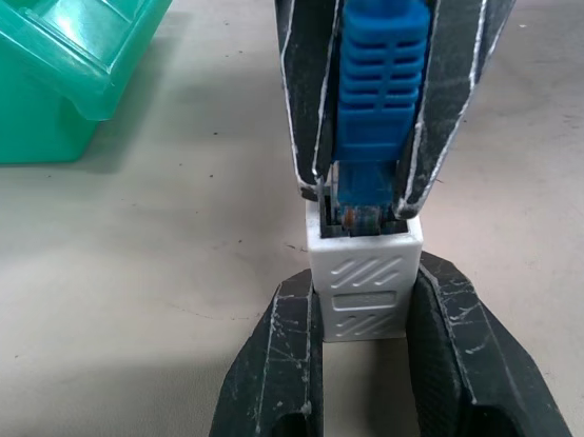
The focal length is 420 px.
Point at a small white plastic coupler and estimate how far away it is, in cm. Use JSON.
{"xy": [364, 284], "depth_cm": 8.1}
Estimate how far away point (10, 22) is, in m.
0.095
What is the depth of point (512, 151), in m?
0.130
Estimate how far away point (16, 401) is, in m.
0.089
